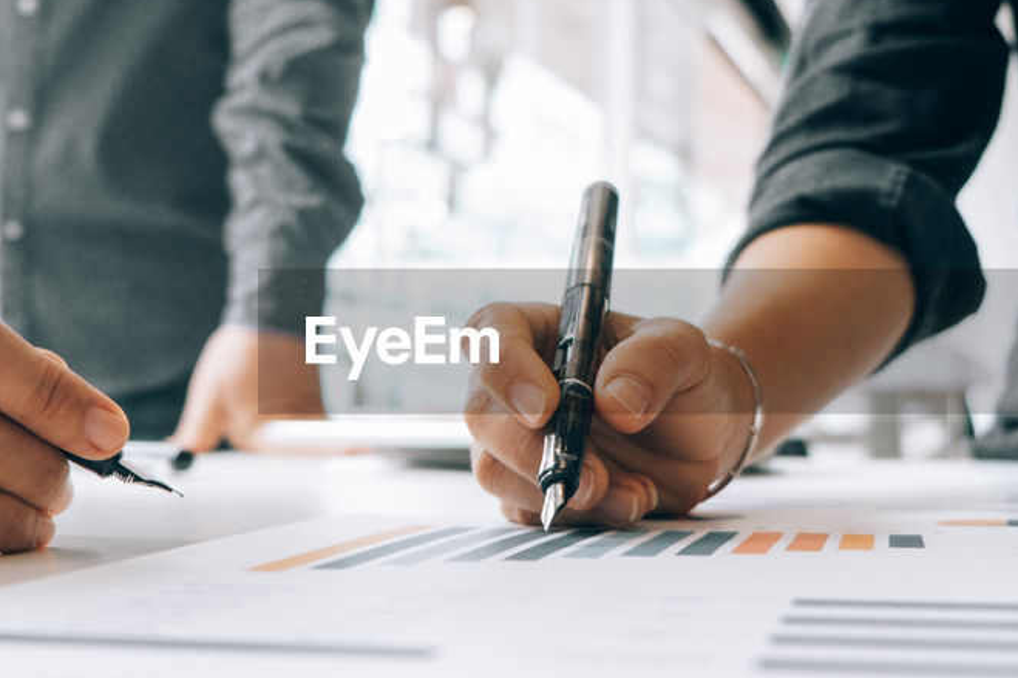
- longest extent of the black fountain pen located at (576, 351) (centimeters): 12.1
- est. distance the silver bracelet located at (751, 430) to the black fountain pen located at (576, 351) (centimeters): 13.1
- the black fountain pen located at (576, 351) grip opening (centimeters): 1.5
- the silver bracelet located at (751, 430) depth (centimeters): 64.3
